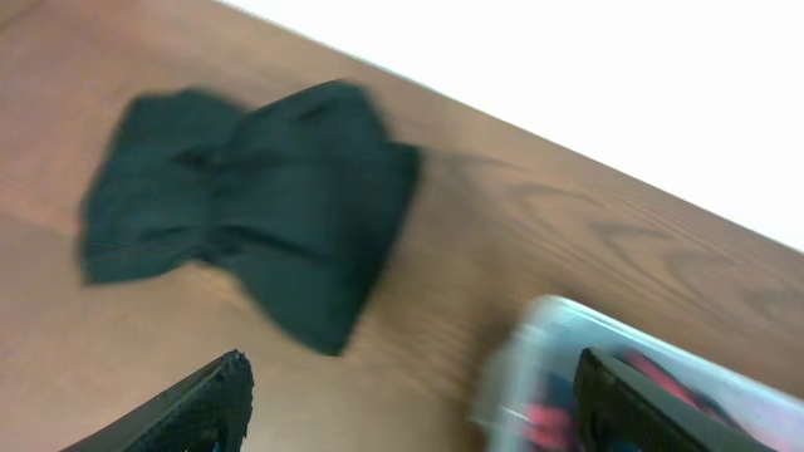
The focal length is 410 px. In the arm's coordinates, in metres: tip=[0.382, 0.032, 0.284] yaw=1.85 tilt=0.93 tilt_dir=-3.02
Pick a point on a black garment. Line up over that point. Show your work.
Black garment: pixel (266, 192)
Where the gripper would land: (333, 410)
Gap right in the image ~ -0.079 m
Gap up in the image ~ 0.180 m
Image right, in the arm's axes = (cos(yaw), sin(yaw)) = (cos(1.85), sin(1.85)) = (-0.276, 0.961)
Image up, in the arm's axes = (-sin(yaw), cos(yaw)) = (-0.961, -0.276)
Move = gap right * image right + gap up * image up = -0.079 * (-0.276, 0.961) + 0.180 * (-0.961, -0.276) = (-0.151, -0.126) m
Target = tip + move = (0.382, 0.032) + (-0.151, -0.126) = (0.231, -0.094) m
Distance to move = sqrt((-0.151)**2 + (-0.126)**2) = 0.197 m
Lined up to begin with (within 0.02 m)? 0.197 >= 0.02, so no
